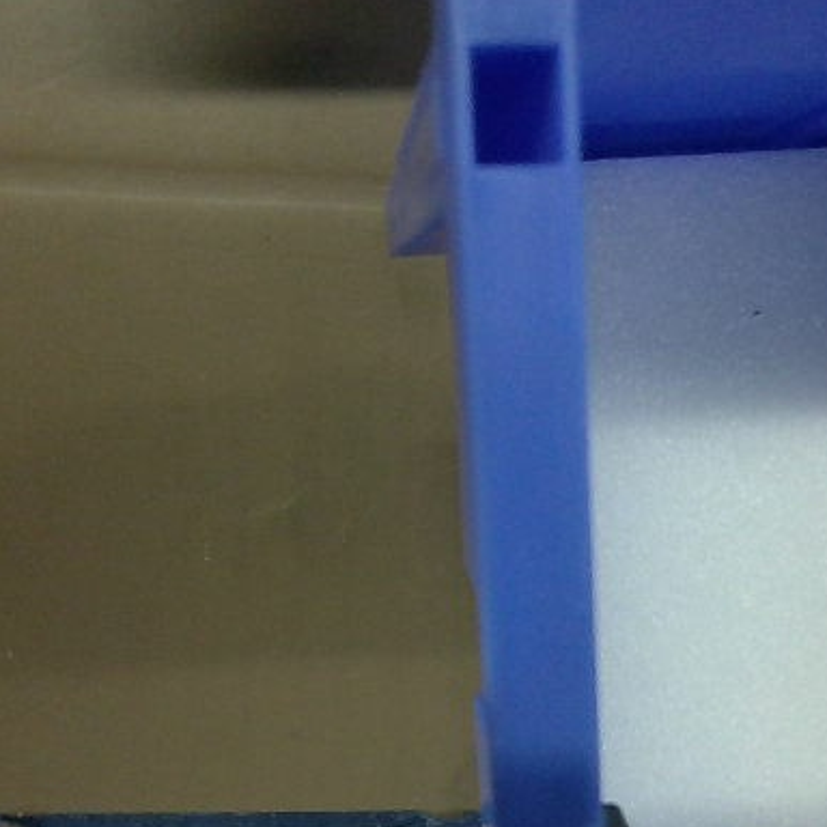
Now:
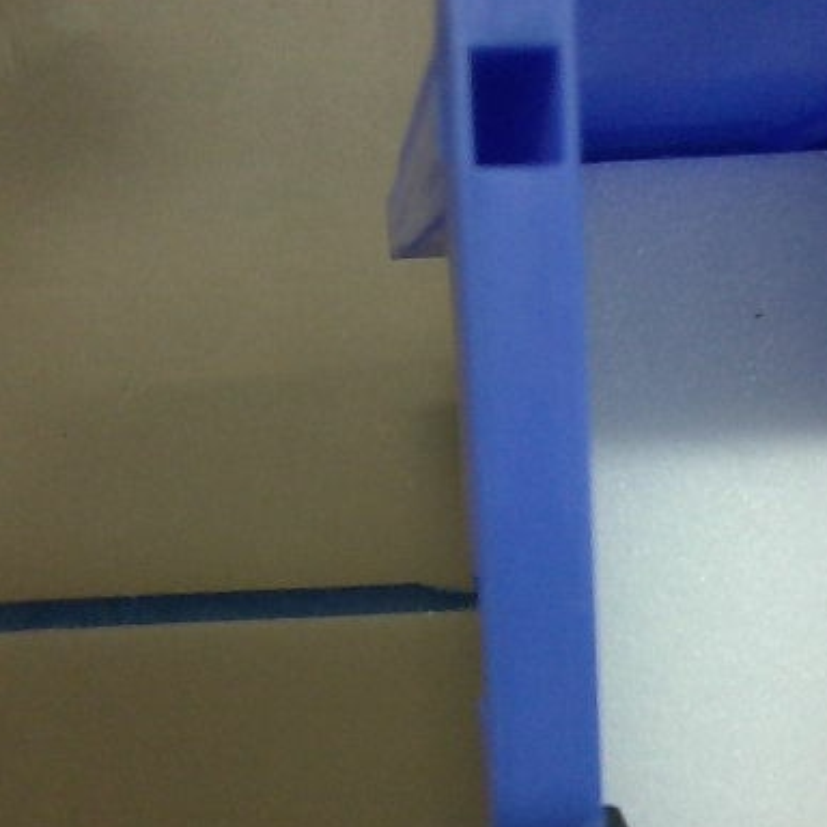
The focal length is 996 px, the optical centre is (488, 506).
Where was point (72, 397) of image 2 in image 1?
out of view
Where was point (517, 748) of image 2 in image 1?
moved
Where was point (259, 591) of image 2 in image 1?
out of view
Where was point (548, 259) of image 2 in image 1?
moved
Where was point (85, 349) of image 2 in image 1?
out of view
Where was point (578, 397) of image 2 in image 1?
moved
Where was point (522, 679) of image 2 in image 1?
moved
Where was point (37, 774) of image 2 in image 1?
out of view
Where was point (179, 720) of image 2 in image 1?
out of view
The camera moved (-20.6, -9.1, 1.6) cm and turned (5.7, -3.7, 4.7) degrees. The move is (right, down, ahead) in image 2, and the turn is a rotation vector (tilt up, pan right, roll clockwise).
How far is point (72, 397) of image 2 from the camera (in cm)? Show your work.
Match in image 1: out of view, so can't triangulate
Depth ~ 30.8 cm
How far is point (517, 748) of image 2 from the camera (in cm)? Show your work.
Match in image 1: it moved, so can't triangulate
Depth ~ 10.5 cm
